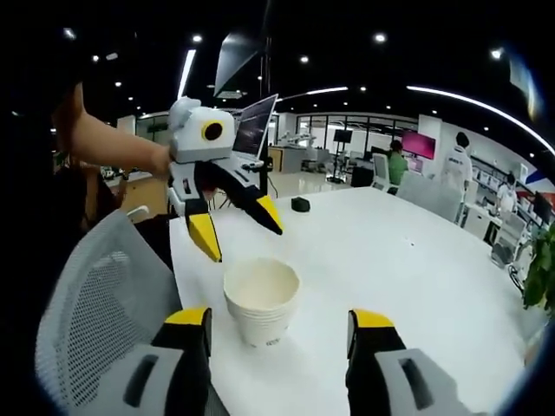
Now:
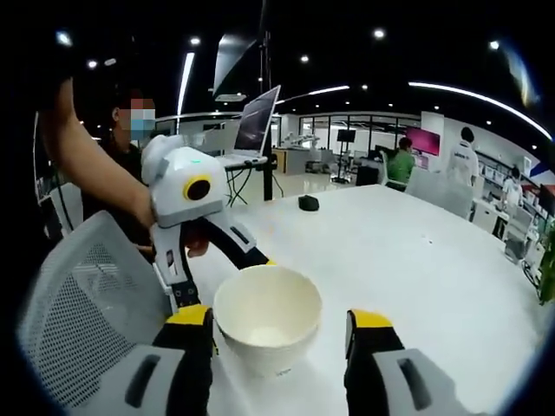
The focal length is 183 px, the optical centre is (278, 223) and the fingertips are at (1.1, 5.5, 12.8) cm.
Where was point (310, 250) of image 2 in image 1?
[300, 248]
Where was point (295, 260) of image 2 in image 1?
[286, 257]
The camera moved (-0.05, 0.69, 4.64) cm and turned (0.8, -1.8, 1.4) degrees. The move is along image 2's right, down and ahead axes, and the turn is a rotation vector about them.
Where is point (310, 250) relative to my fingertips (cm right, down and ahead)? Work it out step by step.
Match in image 1: (300, 248)
Lens distortion: small
Corrected for the turn = (300, 248) rotated by (-0.8, 1.8, -1.4) degrees = (307, 250)
Shift in x = 307 - 310 = -3 px, too small to triangulate
Depth by eye ≈ 37.1 cm
Right of the camera ≈ 6.8 cm
Down from the camera ≈ 5.6 cm
From the fingertips = (right, down, depth) - fingertips = (6.8, 5.6, 37.1) - (1.1, 5.5, 12.8) = (5.7, 0.1, 24.3) cm
Between the fingers? no
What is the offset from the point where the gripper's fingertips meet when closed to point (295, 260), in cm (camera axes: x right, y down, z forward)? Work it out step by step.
Match in image 1: (286, 257)
Lens distortion: small
Corrected for the turn = (286, 257) rotated by (-0.8, 1.8, -1.4) degrees = (293, 259)
Shift in x = 293 - 295 = -2 px, too small to triangulate
Depth by eye ≈ 34.2 cm
Right of the camera = (x - centre x) * depth / focal length = (295 - 278) * 34.2 / 183 = 3.2 cm
Down from the camera = (y - centre y) * depth / focal length = (260 - 223) * 34.2 / 183 = 6.9 cm
From the fingertips = (right, down, depth) - fingertips = (3.2, 6.9, 34.2) - (1.1, 5.5, 12.8) = (2.1, 1.4, 21.4) cm
Between the fingers? no
